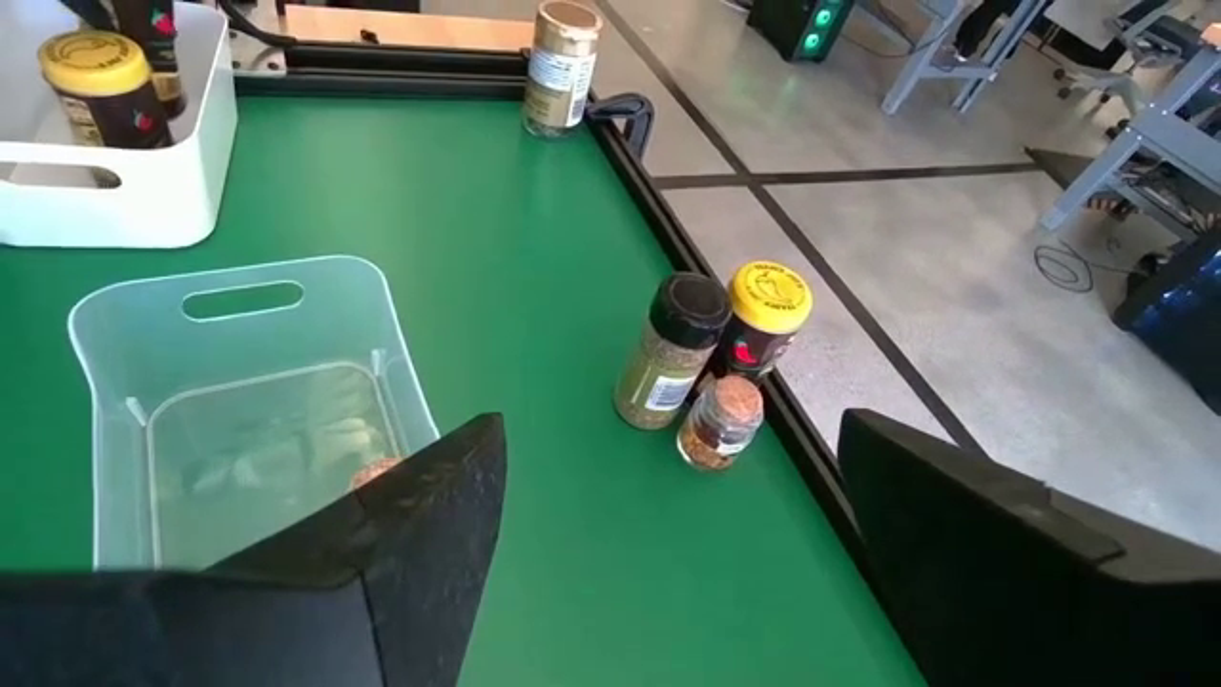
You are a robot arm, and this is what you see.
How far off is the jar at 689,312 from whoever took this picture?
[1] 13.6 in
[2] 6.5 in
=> [1] 13.6 in
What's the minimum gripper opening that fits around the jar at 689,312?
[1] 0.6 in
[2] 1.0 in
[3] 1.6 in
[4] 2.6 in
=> [3] 1.6 in
